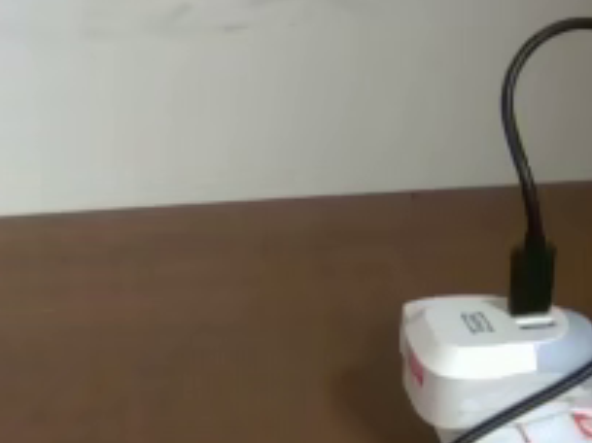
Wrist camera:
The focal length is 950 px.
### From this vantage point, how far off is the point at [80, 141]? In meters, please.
0.601 meters

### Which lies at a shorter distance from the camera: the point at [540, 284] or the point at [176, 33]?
the point at [540, 284]

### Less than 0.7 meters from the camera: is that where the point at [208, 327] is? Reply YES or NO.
YES

